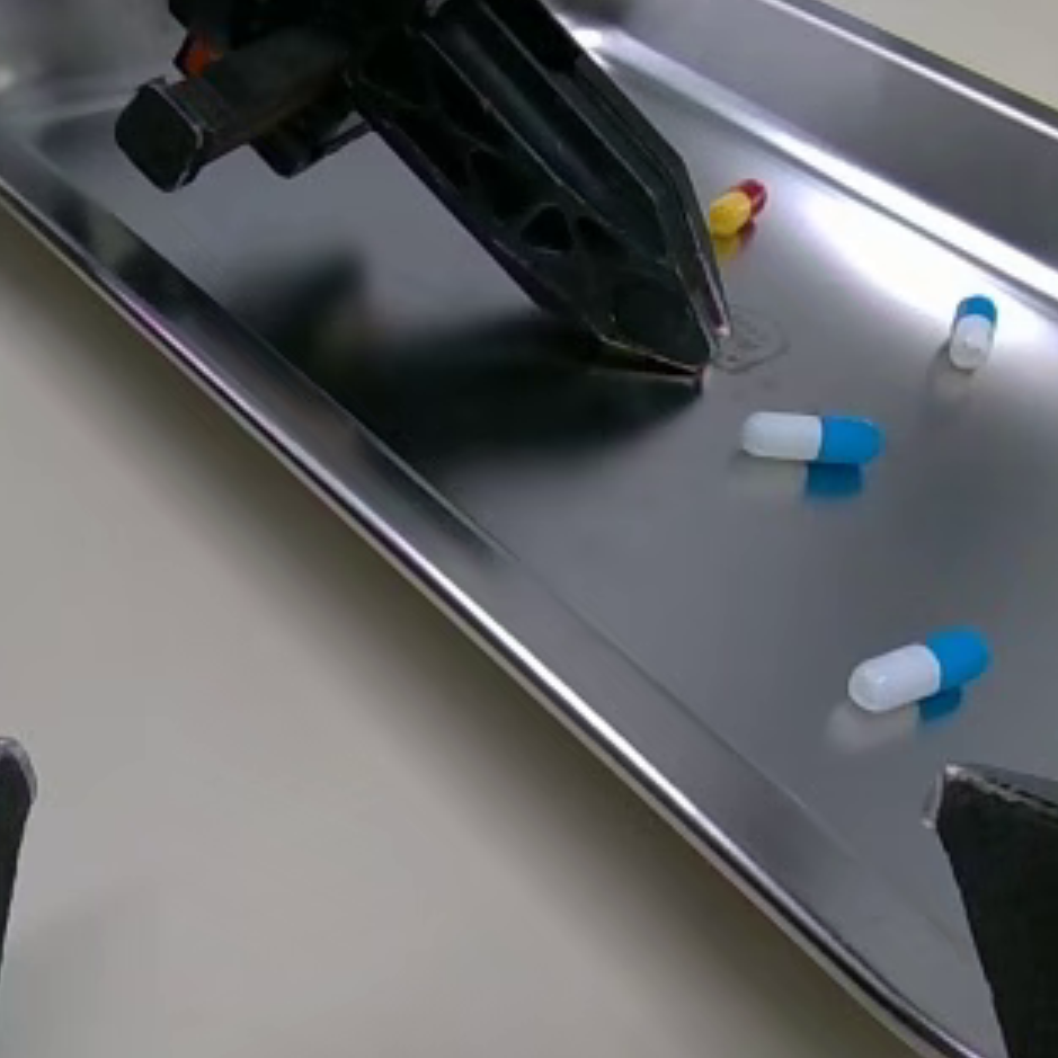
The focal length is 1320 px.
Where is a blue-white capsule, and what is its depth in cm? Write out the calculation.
Location: (796, 437)
Edge pixels: (741, 434), (880, 442)
Size in pixels = √((880 - 741)² + (442 - 434)²) = 139 px
Real size ≈ 2.3 cm
Depth = focal length × real size / size in pixels = 1320 × 2.3 / 139 = 21.8 cm
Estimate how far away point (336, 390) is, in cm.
21.2
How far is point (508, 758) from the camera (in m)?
0.160
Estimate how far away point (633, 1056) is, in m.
0.133
